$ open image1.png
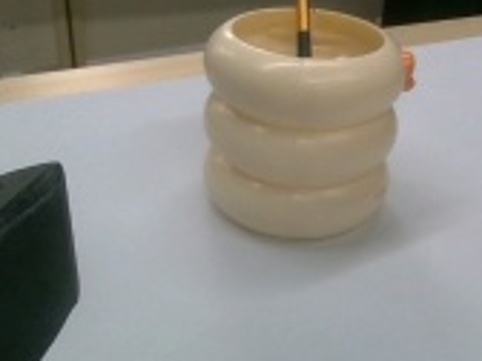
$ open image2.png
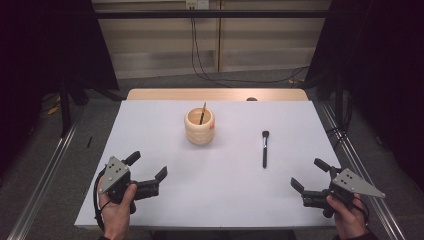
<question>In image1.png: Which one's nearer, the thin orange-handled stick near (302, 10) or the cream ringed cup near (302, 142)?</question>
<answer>The cream ringed cup</answer>
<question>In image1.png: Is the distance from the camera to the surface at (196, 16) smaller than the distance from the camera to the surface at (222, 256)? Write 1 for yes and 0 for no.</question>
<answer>0</answer>
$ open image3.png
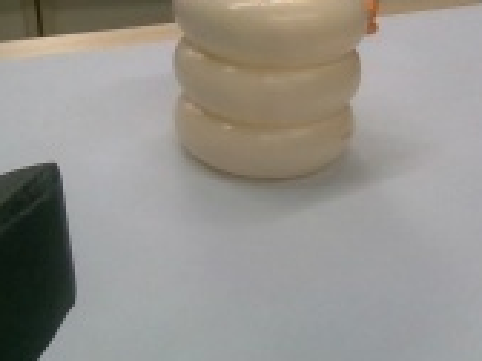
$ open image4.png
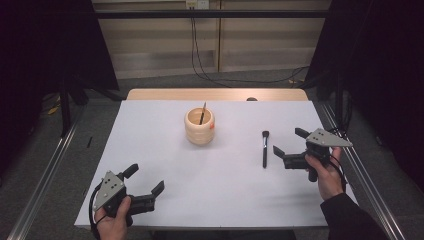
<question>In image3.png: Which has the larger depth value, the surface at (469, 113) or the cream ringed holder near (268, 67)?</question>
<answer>The surface at (469, 113)</answer>
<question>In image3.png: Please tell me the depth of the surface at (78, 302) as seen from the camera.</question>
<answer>25.6 cm</answer>
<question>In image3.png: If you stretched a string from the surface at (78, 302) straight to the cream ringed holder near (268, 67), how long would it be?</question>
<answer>13.5 cm</answer>
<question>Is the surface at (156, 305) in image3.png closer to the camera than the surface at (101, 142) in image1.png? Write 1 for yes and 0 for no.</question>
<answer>1</answer>
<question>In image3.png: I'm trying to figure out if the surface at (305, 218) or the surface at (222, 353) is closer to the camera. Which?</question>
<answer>The surface at (222, 353)</answer>
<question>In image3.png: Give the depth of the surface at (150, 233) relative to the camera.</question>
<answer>29.4 cm</answer>
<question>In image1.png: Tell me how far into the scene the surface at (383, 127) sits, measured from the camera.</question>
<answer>30.5 cm</answer>
